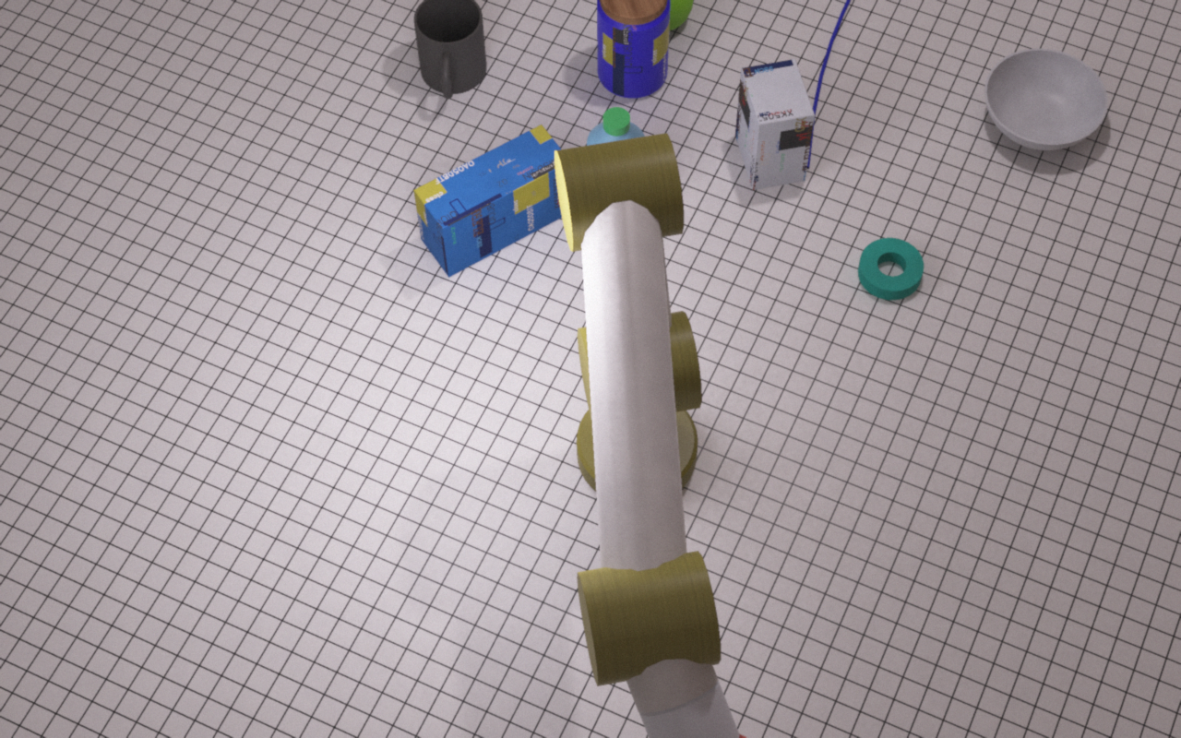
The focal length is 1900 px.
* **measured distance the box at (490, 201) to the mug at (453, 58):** 0.23 metres
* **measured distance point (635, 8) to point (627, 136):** 0.16 metres
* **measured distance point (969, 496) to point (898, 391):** 0.14 metres
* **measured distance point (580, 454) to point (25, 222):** 0.71 metres
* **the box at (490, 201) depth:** 2.06 metres
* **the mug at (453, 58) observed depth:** 2.21 metres
